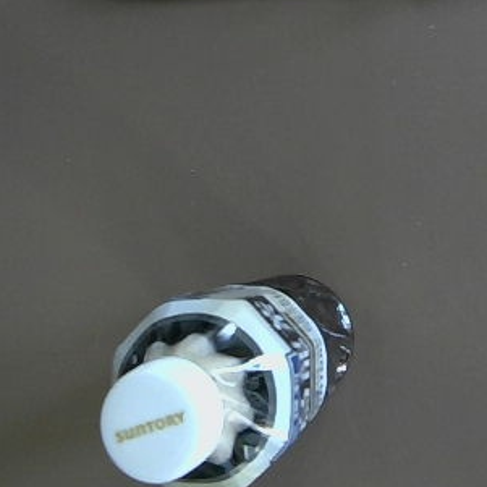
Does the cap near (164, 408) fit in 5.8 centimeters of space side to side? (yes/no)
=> Yes.
